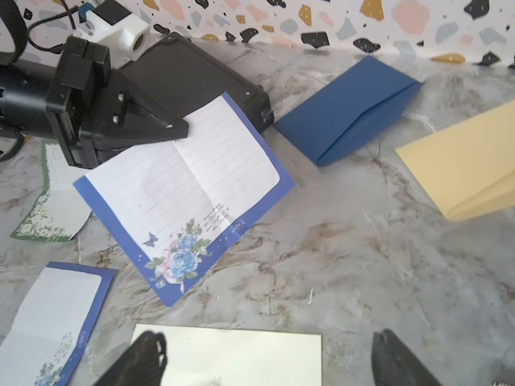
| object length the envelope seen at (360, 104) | 214 millimetres. |
